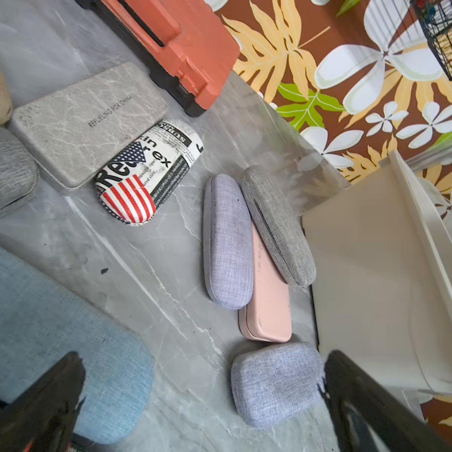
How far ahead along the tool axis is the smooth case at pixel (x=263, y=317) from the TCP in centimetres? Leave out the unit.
14.7
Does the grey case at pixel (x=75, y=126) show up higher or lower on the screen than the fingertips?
Higher
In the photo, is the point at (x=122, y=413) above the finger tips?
Nope
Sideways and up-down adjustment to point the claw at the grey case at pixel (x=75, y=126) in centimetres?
left: 10.8 and up: 6.0
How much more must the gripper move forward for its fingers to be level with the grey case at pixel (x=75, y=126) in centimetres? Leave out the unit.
16.3
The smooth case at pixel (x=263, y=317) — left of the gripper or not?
Nope
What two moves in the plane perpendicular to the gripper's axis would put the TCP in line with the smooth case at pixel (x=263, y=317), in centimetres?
right: 6.8 and down: 12.9
